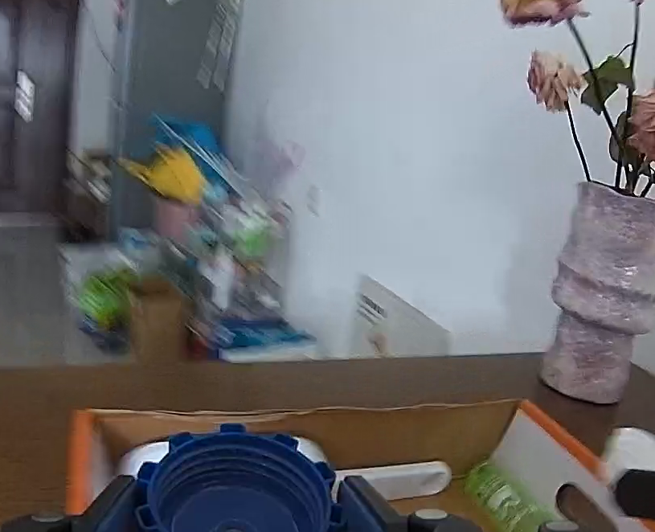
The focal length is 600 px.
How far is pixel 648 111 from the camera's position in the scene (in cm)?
42.5

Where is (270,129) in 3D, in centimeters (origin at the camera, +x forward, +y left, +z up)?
(234.9, 21.7, 54.5)

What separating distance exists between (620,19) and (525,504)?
2.634 ft

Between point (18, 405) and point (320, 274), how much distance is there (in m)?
1.467

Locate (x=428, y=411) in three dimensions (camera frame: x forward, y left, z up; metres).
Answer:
(0.416, -0.074, -0.101)

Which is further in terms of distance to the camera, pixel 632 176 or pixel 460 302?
pixel 460 302

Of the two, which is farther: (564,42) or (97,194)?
(97,194)

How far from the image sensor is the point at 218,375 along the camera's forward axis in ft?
1.838

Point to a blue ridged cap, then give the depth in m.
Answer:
[239, 517], 0.134 m

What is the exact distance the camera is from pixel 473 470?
0.420 meters

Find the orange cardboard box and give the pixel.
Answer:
[648, 529]

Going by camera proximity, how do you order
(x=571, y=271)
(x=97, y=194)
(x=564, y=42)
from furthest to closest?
(x=97, y=194)
(x=564, y=42)
(x=571, y=271)

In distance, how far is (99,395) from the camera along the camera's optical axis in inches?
19.04

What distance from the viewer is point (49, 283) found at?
2981mm

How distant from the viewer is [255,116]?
252.0 cm

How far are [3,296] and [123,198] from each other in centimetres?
79.0

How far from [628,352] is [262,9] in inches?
89.95

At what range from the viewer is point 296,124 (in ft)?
6.963

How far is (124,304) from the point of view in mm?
2368
